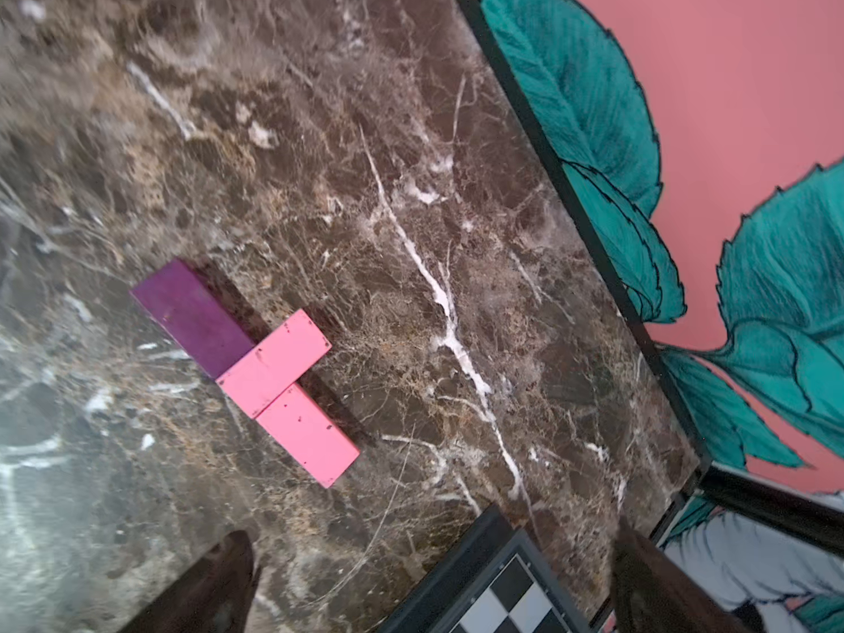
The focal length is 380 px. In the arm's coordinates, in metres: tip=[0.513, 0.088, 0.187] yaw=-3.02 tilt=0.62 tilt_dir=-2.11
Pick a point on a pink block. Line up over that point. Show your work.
Pink block: pixel (293, 419)
Where the gripper would land: (331, 419)
Gap right in the image ≈ -0.023 m
Gap up in the image ≈ 0.002 m
Image right, in the arm's axes = (cos(yaw), sin(yaw)) = (cos(-3.02), sin(-3.02)) = (-0.993, -0.121)
Image up, in the arm's axes = (-sin(yaw), cos(yaw)) = (0.121, -0.993)
Move = gap right × image right + gap up × image up = -0.023 × (-0.993, -0.121) + 0.002 × (0.121, -0.993) = (0.023, 0.001) m
Goal = tip + move = (0.513, 0.088) + (0.023, 0.001) = (0.536, 0.089) m
Length of the move = √(0.023² + 0.001²) = 0.023 m
Already lined up (within 0.02 m)? 0.023 ≥ 0.02, so no
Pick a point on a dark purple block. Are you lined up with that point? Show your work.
Dark purple block: pixel (171, 294)
Where the gripper would land: (331, 419)
Gap right in the image ≈ -0.085 m
Gap up in the image ≈ 0.069 m
Image right, in the arm's axes = (cos(yaw), sin(yaw)) = (cos(-3.02), sin(-3.02)) = (-0.993, -0.121)
Image up, in the arm's axes = (-sin(yaw), cos(yaw)) = (0.121, -0.993)
Move = gap right × image right + gap up × image up = -0.085 × (-0.993, -0.121) + 0.069 × (0.121, -0.993) = (0.093, -0.058) m
Goal = tip + move = (0.513, 0.088) + (0.093, -0.058) = (0.606, 0.030) m
Length of the move = √(0.093² + (-0.058)²) = 0.110 m
Lined up (within 0.02 m)? 0.110 ≥ 0.02, so no
